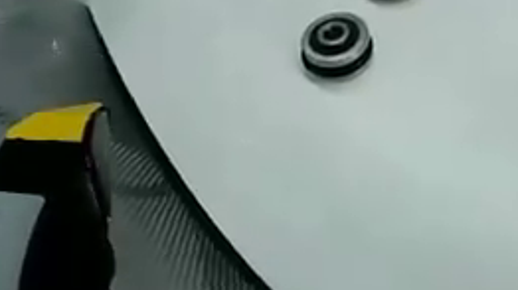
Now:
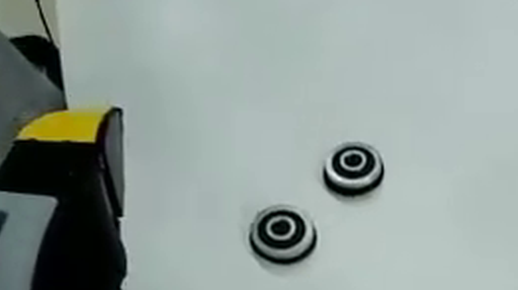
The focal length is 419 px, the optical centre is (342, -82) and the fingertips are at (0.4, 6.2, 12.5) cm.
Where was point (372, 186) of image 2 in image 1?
out of view
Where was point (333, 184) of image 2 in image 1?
out of view
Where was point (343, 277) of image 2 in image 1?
[399, 90]
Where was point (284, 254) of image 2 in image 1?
[339, 61]
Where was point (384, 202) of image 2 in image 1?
[427, 2]
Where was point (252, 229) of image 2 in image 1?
[302, 44]
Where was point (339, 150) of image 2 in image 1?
out of view
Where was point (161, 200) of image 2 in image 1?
[198, 51]
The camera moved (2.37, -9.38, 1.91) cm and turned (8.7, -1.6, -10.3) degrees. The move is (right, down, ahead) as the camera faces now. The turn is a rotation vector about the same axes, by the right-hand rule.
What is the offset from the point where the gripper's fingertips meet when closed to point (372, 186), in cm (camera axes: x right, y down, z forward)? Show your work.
Same point in image 1: out of view, so can't triangulate
Estimated depth ~ 25.3 cm
Right of the camera ~ 2.1 cm
Down from the camera ~ 19.0 cm
Offset = (right, down, depth) - fingertips = (2.1, 19.0, 25.3) - (0.4, 6.2, 12.5) = (1.7, 12.8, 12.8) cm
Between the fingers? no
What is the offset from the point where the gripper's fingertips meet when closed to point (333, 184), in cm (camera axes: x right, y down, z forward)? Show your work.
Same point in image 1: out of view, so can't triangulate
Estimated depth ~ 25.3 cm
Right of the camera ~ -0.7 cm
Down from the camera ~ 18.8 cm
Offset = (right, down, depth) - fingertips = (-0.7, 18.8, 25.3) - (0.4, 6.2, 12.5) = (-1.1, 12.6, 12.8) cm
Between the fingers? no
